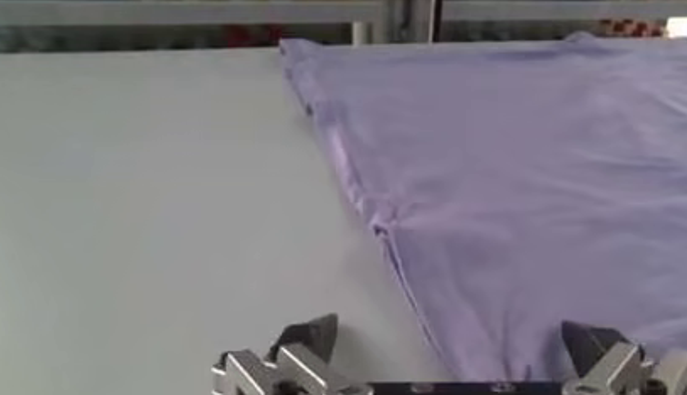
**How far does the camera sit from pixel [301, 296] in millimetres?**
Looks like 254 millimetres.

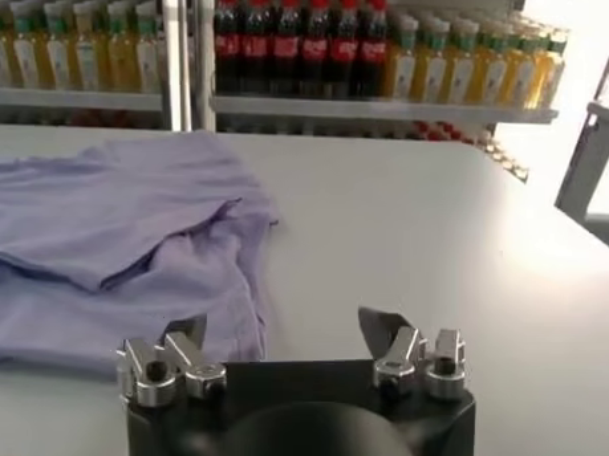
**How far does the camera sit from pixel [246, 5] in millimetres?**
Looks like 1025 millimetres.

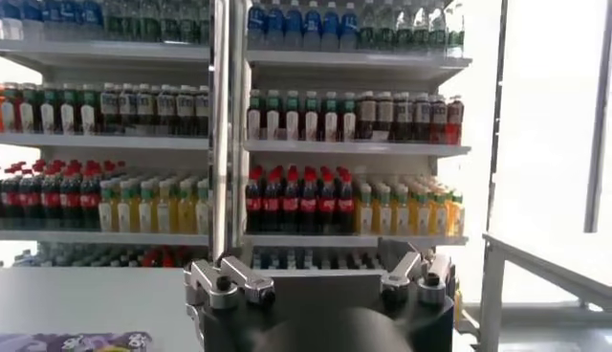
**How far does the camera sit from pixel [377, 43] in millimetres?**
Looks like 1245 millimetres.

